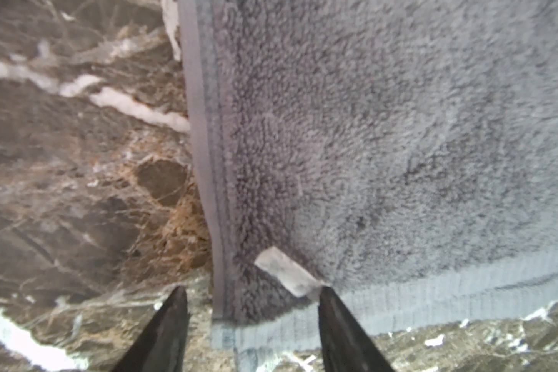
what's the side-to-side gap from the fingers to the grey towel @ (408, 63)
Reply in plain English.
I'd say 50 mm to the right.

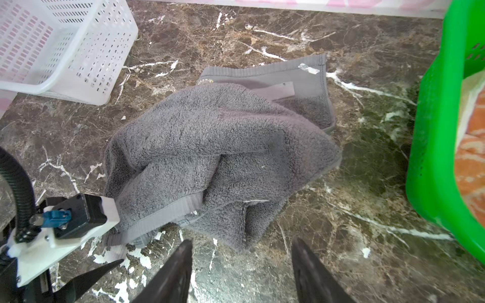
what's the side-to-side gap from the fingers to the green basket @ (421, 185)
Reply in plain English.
I'd say 181 mm to the right.

